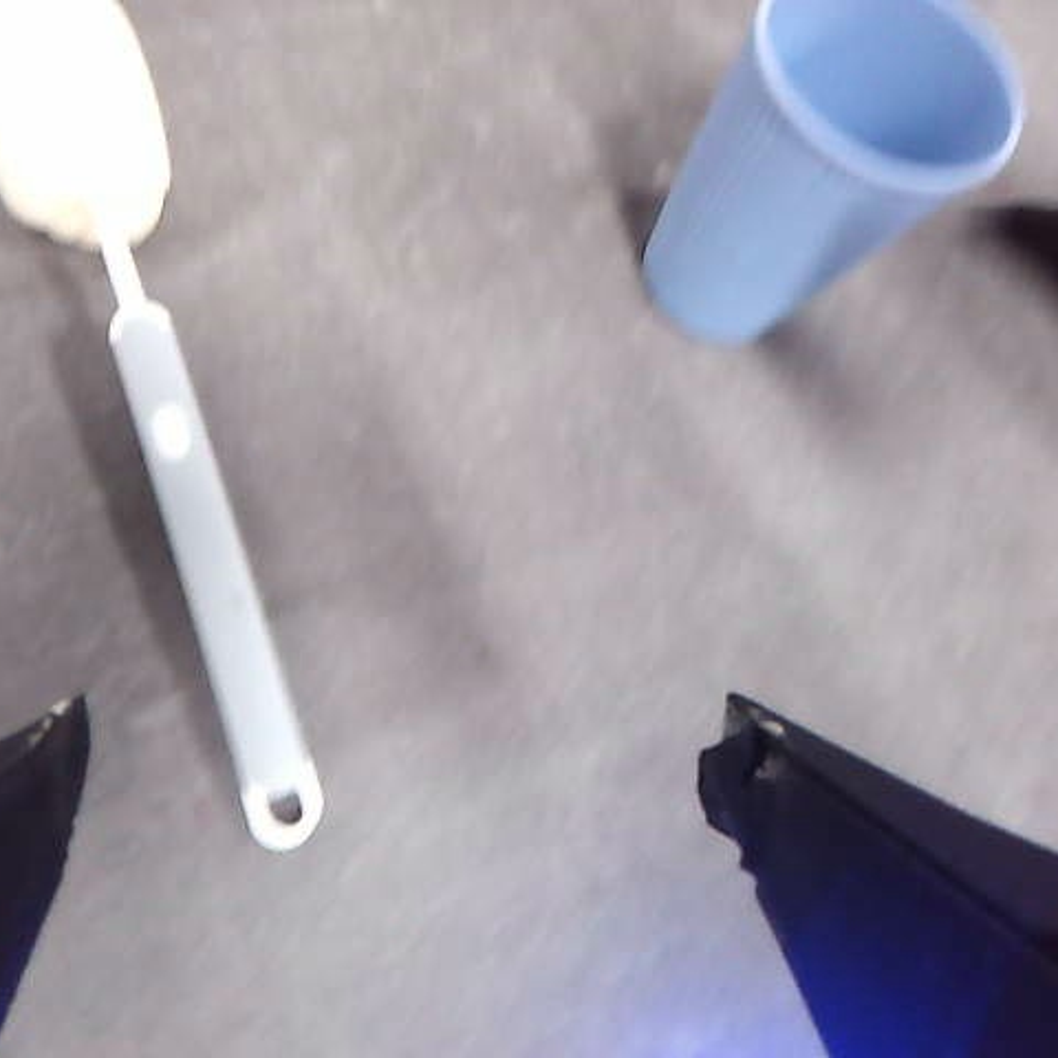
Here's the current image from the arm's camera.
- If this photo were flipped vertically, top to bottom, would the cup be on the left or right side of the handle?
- Right.
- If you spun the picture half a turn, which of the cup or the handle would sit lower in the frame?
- The cup.
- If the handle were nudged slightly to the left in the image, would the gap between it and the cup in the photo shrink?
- No.
